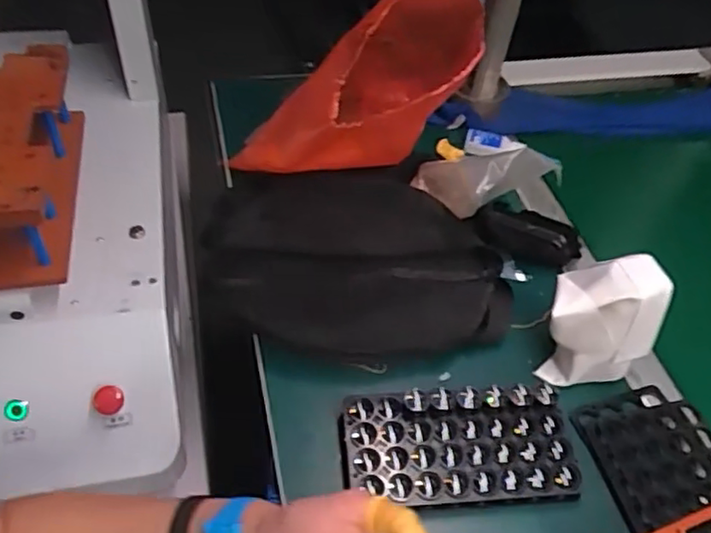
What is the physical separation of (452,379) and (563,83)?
58.2 centimetres

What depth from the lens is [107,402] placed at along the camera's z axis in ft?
2.103

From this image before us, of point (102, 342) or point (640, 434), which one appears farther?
point (102, 342)

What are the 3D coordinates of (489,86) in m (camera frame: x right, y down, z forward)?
(0.182, -0.245, 0.883)

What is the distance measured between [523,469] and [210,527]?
0.273 m

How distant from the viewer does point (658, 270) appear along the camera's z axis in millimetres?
558

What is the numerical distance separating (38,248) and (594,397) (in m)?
0.545

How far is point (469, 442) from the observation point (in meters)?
0.557

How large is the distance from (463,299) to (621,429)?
0.609 feet

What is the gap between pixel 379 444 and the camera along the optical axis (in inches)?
21.39

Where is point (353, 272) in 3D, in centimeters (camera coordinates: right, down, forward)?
(-0.2, 0.6, 65.5)

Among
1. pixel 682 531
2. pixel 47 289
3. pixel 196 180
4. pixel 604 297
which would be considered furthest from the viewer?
pixel 196 180

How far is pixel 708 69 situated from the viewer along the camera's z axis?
1.016 meters

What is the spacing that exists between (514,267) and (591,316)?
0.158m

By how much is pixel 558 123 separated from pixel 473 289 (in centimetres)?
37.0

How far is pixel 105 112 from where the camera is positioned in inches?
34.69

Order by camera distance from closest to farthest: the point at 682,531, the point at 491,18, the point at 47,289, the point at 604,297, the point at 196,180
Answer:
the point at 682,531 < the point at 604,297 < the point at 47,289 < the point at 491,18 < the point at 196,180

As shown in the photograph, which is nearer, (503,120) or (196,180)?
(503,120)

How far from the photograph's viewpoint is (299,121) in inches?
24.56

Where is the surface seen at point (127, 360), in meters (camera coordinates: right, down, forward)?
(-0.230, 0.094, 0.654)

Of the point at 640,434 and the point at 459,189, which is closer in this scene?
the point at 640,434

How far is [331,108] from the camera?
56.5 centimetres

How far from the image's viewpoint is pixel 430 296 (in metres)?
0.648
